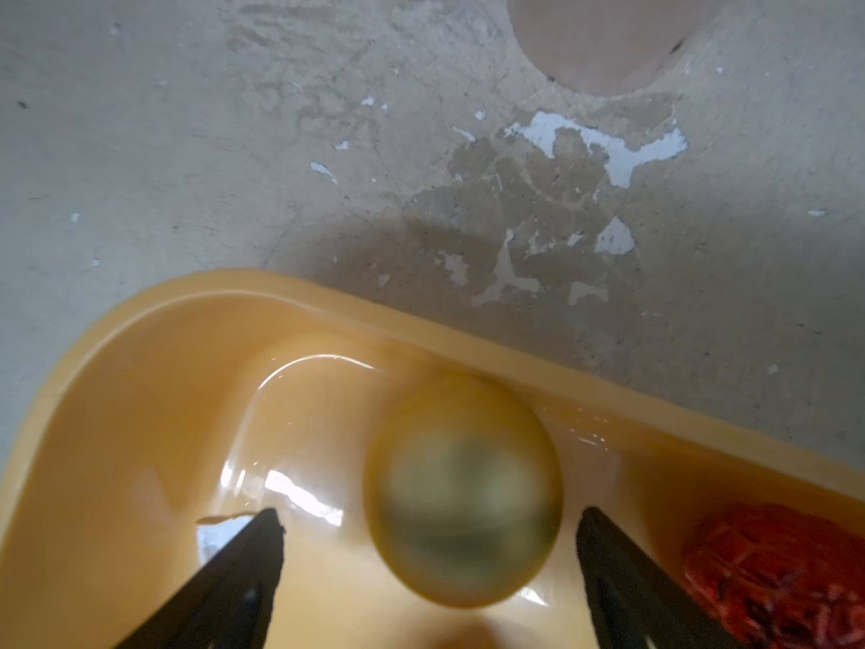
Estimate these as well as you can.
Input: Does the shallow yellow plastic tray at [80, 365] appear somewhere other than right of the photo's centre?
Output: yes
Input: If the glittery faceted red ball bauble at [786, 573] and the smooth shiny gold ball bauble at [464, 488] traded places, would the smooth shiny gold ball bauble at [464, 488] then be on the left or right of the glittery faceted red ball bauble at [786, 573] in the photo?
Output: right
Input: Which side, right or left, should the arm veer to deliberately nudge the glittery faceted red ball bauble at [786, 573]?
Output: right
